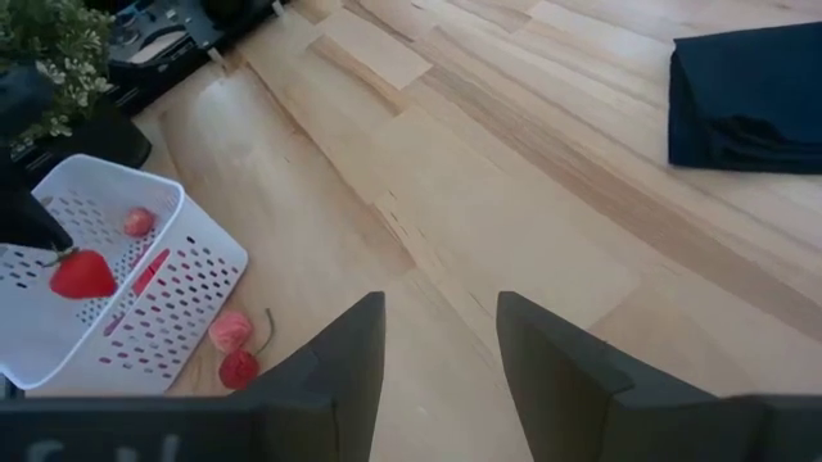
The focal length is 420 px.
If we cropped this photo down to only its right half, would the small red fruit near (138, 225) still be in it?
no
For someone standing behind the camera and looking the same way, is the small red fruit near (138, 225) to their right or left?
left
